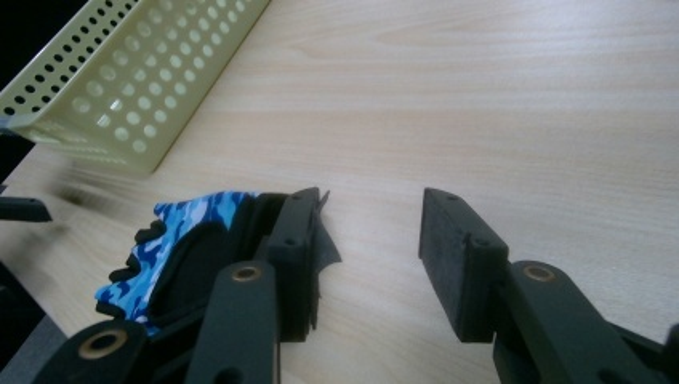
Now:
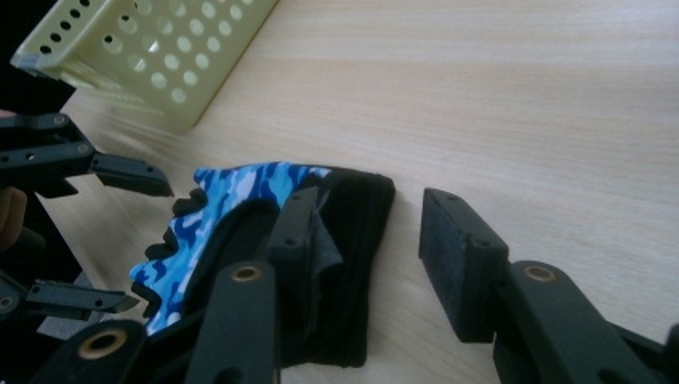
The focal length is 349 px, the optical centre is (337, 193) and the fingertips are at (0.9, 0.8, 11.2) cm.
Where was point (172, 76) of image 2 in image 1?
[133, 129]
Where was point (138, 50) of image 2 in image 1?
[103, 109]
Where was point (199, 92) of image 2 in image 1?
[158, 142]
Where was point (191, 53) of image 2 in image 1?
[150, 110]
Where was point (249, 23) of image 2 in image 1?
[201, 83]
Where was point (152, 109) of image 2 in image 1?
[115, 159]
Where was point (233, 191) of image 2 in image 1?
[187, 218]
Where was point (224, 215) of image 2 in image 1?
[181, 238]
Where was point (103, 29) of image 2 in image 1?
[74, 93]
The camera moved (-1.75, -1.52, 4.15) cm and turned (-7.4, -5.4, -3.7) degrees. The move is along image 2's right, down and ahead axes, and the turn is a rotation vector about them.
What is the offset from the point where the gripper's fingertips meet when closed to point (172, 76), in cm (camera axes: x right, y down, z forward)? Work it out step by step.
In image 1: (133, 129)
Lens distortion: small
Without the rotation = (133, 129) rotated by (7.4, 5.4, 3.7) degrees = (175, 73)
Shift in x = 175 − 172 = 3 px, too small to triangulate
Estimated depth ≈ 23.0 cm
Right of the camera ≈ -11.0 cm
Down from the camera ≈ -7.8 cm
From the fingertips = (right, down, depth) − fingertips = (-11.0, -7.8, 23.0) − (0.9, 0.8, 11.2) = (-11.9, -8.6, 11.8) cm
Between the fingers? no
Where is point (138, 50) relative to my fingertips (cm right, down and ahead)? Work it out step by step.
In image 1: (103, 109)
Lens distortion: small
Without the rotation = (103, 109) rotated by (7.4, 5.4, 3.7) degrees = (147, 52)
Shift in x = 147 − 138 = 9 px, too small to triangulate
Estimated depth ≈ 21.1 cm
Right of the camera ≈ -12.2 cm
Down from the camera ≈ -8.7 cm
From the fingertips = (right, down, depth) − fingertips = (-12.2, -8.7, 21.1) − (0.9, 0.8, 11.2) = (-13.1, -9.5, 9.9) cm
Between the fingers? no
